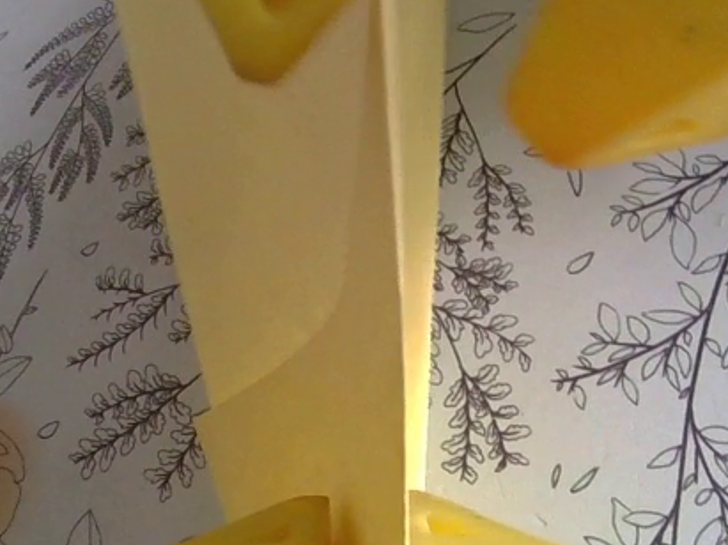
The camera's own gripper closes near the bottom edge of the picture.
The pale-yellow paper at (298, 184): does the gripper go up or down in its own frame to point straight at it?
You'd move up.
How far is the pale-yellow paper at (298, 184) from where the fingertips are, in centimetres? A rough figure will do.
6 cm in a straight line.
